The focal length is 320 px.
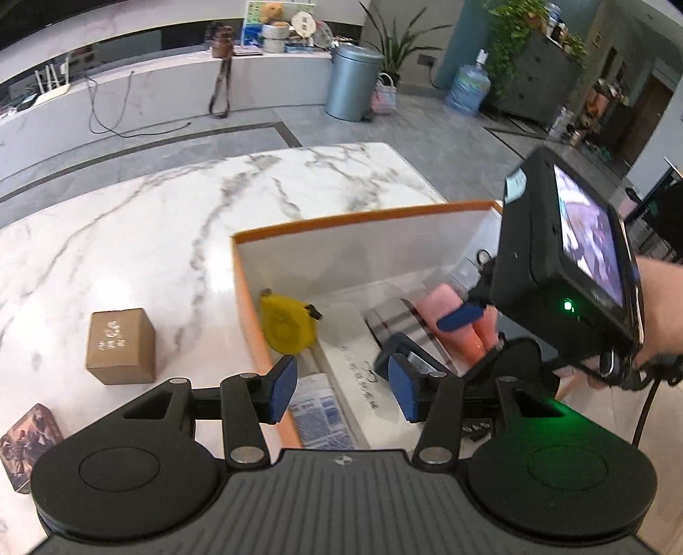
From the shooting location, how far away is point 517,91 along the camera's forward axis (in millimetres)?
2089

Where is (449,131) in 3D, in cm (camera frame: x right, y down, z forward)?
(67.7, -92.0, 179.4)

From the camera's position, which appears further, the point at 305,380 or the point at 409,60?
the point at 409,60

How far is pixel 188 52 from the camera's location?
4.052 ft

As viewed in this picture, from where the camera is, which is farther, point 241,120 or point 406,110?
point 406,110

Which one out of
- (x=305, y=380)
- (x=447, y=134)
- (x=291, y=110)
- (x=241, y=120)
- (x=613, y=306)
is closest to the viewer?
(x=613, y=306)

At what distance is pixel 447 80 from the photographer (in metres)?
2.105

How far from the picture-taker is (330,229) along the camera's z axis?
0.867 ft

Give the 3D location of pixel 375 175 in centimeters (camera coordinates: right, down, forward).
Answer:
(5.7, -17.2, 52.0)

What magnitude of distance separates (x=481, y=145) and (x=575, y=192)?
2034 millimetres

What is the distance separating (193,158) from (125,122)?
507mm

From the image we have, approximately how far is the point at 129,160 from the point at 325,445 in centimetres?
136.6

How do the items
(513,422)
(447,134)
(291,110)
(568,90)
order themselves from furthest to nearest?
(568,90) → (447,134) → (291,110) → (513,422)

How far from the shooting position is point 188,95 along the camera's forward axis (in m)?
1.233

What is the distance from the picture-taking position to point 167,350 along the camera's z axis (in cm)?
27.0

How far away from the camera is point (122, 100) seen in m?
1.044

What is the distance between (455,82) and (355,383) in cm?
254.2

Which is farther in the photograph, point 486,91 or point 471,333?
point 486,91

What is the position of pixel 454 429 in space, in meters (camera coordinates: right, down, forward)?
(0.028, 0.037, 0.069)

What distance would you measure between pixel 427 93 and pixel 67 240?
2.528m

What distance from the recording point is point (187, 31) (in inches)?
45.20

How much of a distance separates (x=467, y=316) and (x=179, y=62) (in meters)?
1.614

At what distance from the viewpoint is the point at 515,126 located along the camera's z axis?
93.63 inches
